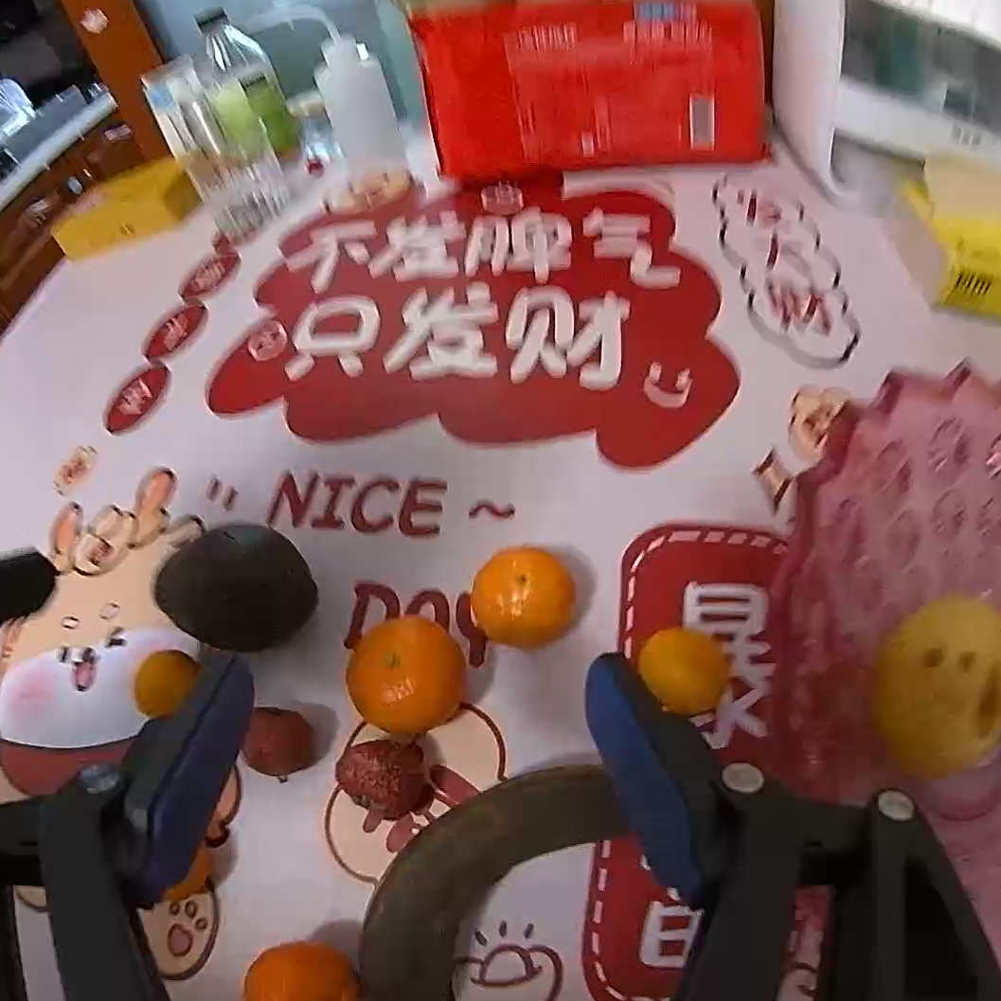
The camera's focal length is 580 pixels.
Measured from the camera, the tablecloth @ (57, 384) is 16.5 in away.
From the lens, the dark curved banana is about 6.5 in away.
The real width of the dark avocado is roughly 2.4 in.
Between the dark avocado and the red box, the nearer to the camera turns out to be the dark avocado.
